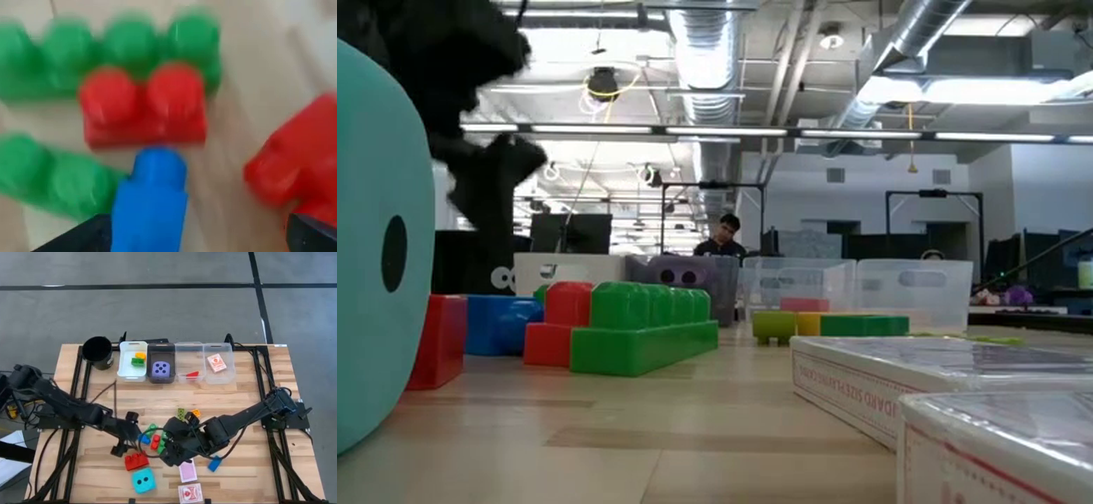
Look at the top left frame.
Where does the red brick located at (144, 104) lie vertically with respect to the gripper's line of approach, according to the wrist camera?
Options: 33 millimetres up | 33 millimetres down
33 millimetres up
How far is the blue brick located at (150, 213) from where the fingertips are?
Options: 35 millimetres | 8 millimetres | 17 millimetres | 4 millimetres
35 millimetres
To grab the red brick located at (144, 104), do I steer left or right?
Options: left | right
left
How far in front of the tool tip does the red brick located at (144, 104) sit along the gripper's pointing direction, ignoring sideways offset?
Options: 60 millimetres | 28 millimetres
60 millimetres
